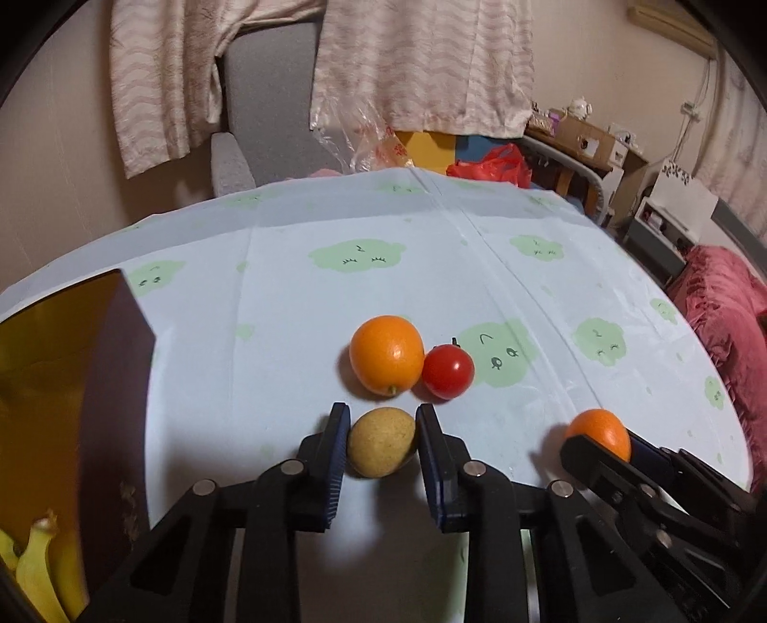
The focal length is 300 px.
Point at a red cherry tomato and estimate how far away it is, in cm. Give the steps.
Pixel: (447, 372)
Opposite edges: (428, 352), (466, 391)
Size in the image = √((466 - 428)² + (391 - 352)²) = 54 px
Actual size ≈ 2.6 cm
Depth = focal length × actual size / size in the image = 300 × 2.6 / 54 = 14.4 cm
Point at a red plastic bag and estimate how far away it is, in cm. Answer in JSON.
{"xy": [494, 166], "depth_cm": 66.3}
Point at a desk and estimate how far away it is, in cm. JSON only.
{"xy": [288, 297], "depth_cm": 18.2}
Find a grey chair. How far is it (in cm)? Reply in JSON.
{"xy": [269, 96], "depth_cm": 56.0}
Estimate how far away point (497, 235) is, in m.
0.26
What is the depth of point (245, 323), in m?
0.17
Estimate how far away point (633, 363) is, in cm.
17.1
